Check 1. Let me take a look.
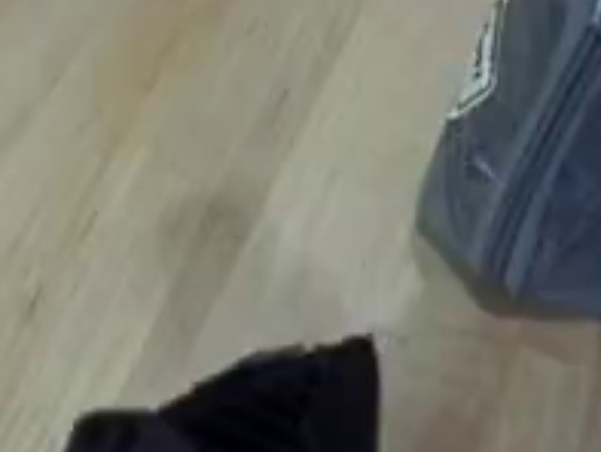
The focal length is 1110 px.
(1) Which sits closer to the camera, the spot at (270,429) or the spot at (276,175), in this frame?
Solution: The spot at (270,429).
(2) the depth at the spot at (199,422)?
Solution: 0.165 m.
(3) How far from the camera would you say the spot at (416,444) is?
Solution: 0.308 m.
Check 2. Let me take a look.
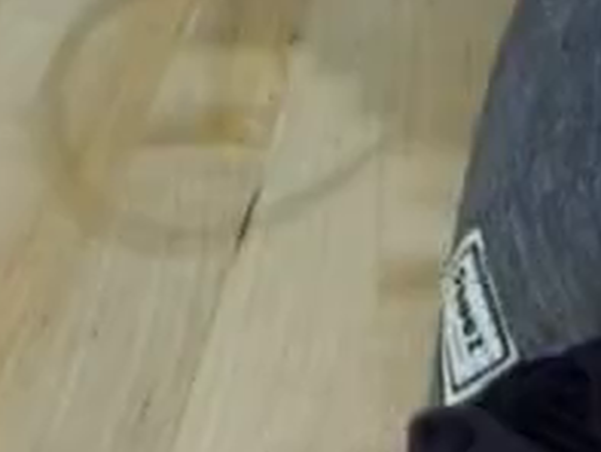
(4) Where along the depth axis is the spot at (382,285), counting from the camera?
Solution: 0.316 m.
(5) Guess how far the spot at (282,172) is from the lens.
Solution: 0.357 m.
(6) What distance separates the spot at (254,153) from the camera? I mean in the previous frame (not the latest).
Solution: 0.368 m.
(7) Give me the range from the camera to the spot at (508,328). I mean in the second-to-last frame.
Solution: 0.322 m.
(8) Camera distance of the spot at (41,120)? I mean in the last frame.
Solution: 0.394 m.
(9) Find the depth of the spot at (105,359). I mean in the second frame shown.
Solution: 0.312 m.
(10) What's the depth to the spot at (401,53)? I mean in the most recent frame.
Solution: 0.392 m.
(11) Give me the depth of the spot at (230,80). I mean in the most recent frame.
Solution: 0.394 m.
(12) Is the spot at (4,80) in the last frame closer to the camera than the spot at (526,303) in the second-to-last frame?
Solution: No.
